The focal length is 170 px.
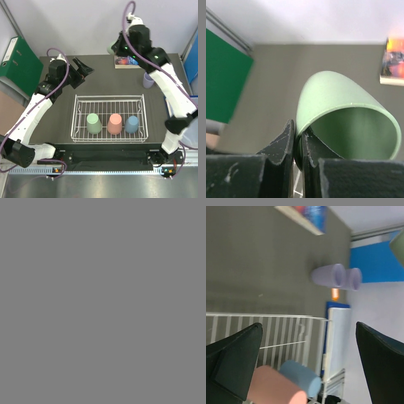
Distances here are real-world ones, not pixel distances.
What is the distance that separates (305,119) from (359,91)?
4.9 cm

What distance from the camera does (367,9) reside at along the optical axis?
0.469 metres

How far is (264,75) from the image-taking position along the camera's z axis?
0.734 m

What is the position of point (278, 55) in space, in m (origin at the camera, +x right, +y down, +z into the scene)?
(-0.120, -0.193, 0.740)

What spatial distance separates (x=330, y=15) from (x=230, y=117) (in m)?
0.573

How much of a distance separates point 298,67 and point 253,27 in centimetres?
26.7

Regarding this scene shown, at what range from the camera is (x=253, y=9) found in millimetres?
600

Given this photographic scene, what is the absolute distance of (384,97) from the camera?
51.6 centimetres

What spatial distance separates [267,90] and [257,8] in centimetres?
30.8

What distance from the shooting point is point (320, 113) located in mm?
105

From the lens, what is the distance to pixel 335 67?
61.3 cm

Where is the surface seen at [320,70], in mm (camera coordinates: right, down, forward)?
(60, -108, 632)

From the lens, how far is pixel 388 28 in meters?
0.511

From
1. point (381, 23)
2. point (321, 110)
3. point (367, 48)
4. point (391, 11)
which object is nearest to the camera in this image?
point (321, 110)

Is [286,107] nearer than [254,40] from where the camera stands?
Yes

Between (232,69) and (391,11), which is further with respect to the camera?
(232,69)

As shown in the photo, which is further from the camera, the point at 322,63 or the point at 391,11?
the point at 322,63

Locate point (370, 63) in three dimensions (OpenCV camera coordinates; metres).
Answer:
(0.223, -0.119, 0.566)

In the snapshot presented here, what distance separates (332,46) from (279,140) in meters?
0.607

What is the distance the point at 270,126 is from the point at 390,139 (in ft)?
1.810

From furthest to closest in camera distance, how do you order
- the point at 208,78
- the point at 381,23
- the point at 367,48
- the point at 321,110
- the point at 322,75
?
1. the point at 208,78
2. the point at 367,48
3. the point at 381,23
4. the point at 322,75
5. the point at 321,110

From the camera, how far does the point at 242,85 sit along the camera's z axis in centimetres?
75.8

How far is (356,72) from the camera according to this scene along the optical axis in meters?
0.576
